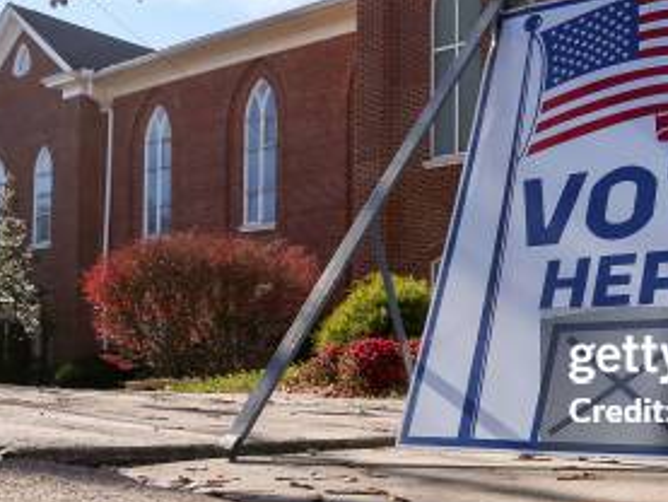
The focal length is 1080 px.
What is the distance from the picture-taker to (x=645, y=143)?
3324 millimetres

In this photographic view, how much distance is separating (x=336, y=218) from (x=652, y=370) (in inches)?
742

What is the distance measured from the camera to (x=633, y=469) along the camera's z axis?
12.7ft

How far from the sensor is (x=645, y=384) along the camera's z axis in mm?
3033

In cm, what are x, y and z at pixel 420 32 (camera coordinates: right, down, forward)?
(151, -378, 1846)

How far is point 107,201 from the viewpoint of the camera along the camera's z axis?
2781 centimetres

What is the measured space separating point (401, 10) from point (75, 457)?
16.0 metres

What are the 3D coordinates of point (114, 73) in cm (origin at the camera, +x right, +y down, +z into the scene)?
(-549, -447, 2738)

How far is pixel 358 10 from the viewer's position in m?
19.7

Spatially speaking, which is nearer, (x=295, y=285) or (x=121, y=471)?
(x=121, y=471)

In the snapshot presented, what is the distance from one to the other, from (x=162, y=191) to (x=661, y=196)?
78.0ft

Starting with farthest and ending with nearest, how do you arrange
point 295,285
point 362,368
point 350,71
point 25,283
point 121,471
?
1. point 25,283
2. point 350,71
3. point 295,285
4. point 362,368
5. point 121,471

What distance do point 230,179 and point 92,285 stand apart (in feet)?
20.6

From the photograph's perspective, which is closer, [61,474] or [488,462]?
[61,474]

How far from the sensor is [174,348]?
17972mm

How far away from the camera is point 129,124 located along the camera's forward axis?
27561 mm

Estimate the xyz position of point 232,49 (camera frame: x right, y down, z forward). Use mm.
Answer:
(-2289, -4586, 24559)

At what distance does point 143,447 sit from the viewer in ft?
13.1

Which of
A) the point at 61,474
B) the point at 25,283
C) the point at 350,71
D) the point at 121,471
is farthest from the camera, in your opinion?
the point at 25,283

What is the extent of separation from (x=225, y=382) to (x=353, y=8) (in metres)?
9.78

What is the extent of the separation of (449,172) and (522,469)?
13.9 m

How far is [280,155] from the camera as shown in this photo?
76.4 feet

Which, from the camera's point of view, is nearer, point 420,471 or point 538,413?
point 538,413
